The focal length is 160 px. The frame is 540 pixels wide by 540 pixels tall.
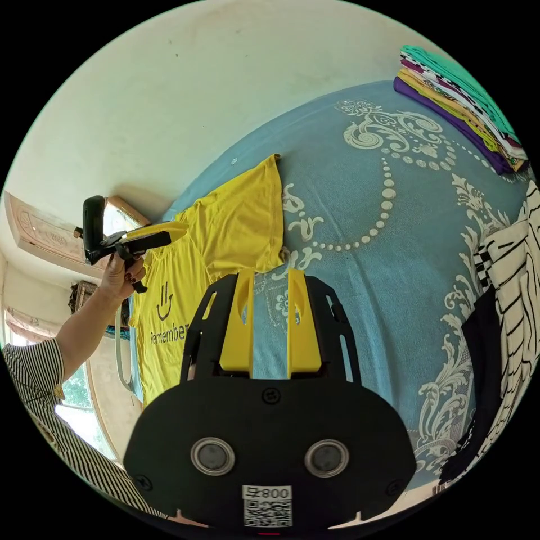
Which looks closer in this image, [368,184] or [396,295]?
[396,295]

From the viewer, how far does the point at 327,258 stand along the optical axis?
0.208m

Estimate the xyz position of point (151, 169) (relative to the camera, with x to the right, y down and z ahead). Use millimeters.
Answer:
(-537, -464, 479)

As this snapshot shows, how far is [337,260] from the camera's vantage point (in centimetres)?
19.9

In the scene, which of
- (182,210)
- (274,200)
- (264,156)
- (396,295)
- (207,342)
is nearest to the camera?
(207,342)

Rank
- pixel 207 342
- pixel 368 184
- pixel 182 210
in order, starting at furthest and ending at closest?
1. pixel 182 210
2. pixel 368 184
3. pixel 207 342

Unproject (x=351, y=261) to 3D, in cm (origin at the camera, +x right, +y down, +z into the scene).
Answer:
(10.3, -1.6, 18.8)

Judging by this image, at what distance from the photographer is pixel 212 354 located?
62 millimetres

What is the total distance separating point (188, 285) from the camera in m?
0.376

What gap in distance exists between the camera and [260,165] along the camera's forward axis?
1.030 ft

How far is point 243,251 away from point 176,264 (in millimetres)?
293

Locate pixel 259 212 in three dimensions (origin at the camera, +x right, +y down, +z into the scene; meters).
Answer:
(-0.025, -0.121, 0.296)

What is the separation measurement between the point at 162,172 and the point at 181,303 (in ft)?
1.987

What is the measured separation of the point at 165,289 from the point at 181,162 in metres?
0.531

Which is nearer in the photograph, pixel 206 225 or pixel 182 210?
pixel 206 225

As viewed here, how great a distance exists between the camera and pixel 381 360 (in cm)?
13.8

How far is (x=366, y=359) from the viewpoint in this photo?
14.8cm

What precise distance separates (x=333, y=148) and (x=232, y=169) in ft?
0.985

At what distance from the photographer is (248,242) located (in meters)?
0.287

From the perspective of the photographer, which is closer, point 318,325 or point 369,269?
point 318,325

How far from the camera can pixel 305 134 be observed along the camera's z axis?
0.288 meters

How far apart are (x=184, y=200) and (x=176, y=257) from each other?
290 mm

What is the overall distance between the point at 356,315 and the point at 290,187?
0.819 feet
